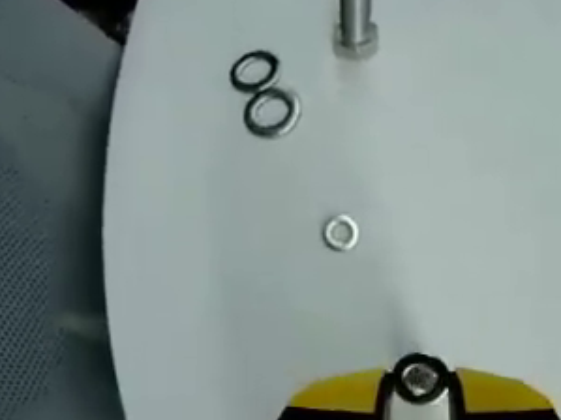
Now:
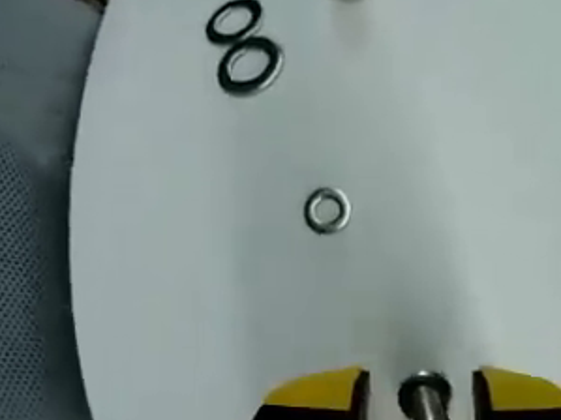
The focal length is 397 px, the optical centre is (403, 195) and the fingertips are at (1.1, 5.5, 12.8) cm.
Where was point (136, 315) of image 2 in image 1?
[171, 323]
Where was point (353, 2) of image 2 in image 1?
[358, 61]
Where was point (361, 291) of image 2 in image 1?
[367, 299]
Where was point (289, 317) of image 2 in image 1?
[309, 321]
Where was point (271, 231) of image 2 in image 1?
[290, 251]
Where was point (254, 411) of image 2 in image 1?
[278, 413]
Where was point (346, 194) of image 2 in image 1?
[355, 220]
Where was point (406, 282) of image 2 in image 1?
[403, 292]
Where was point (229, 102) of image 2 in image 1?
[253, 142]
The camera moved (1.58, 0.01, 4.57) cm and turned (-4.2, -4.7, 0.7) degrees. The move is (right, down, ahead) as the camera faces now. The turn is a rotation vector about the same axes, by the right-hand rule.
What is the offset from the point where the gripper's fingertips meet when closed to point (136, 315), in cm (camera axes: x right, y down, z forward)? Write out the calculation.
Match in image 1: (171, 323)
Lens distortion: too large to triangulate
Depth by eye ≈ 15.1 cm
Right of the camera ≈ -12.8 cm
Down from the camera ≈ 5.8 cm
From the fingertips = (right, down, depth) − fingertips = (-12.8, 5.8, 15.1) − (1.1, 5.5, 12.8) = (-13.9, 0.3, 2.3) cm
Between the fingers? no
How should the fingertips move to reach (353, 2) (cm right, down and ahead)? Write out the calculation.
Match in image 1: (358, 61)
Lens distortion: large, but it has little effect on this depth
Corrected for the turn = (358, 61) rotated by (4.2, 4.7, -0.7) degrees = (388, 29)
Parallax in x = 388 − 353 = 35 px
Pixels from centre = 388 − 403 = -15 px
Depth = (focal length × move right − pixels from centre × move ahead) / parallax = (397 × 1.58 − (-15) × 4.57) / 35 = (627.26 − (-68.55)) / 35 = 695.81 / 35 = 19.9 cm
Right of the camera ≈ -2.8 cm
Down from the camera ≈ -10.6 cm
From the fingertips = (right, down, depth) − fingertips = (-2.8, -10.6, 19.9) − (1.1, 5.5, 12.8) = (-3.9, -16.1, 7.1) cm
Between the fingers? no
